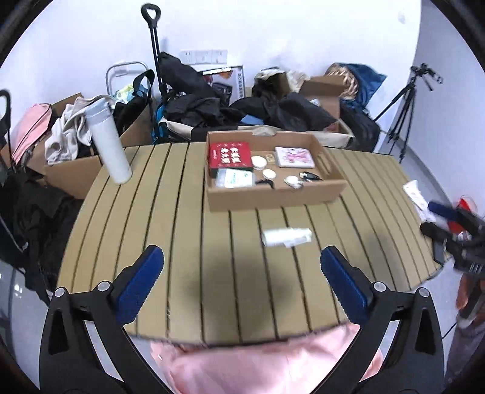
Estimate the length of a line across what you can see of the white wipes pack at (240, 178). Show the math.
Actual size ≈ 8.3 cm
Edges: (216, 177), (255, 180)
Size in pixels = √((255 - 216)² + (180 - 177)²) = 39 px
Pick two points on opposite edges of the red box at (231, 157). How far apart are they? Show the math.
Actual size ≈ 10.8 cm
Edges: (208, 161), (250, 155)
Size in pixels = √((250 - 208)² + (161 - 155)²) = 42 px
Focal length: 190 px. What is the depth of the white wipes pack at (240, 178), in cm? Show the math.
Depth = focal length · actual size / size in pixels = 190 · 8.3 / 39 = 40.4 cm
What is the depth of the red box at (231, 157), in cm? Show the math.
Depth = focal length · actual size / size in pixels = 190 · 10.8 / 42 = 48.9 cm
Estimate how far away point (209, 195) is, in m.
0.35
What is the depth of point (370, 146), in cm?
61.6
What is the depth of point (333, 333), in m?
0.22
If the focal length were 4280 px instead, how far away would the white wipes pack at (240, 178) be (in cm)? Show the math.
Depth = focal length · actual size / size in pixels = 4280 · 8.3 / 39 = 910.9 cm
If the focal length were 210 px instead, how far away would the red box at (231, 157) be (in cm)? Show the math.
Depth = focal length · actual size / size in pixels = 210 · 10.8 / 42 = 54.0 cm
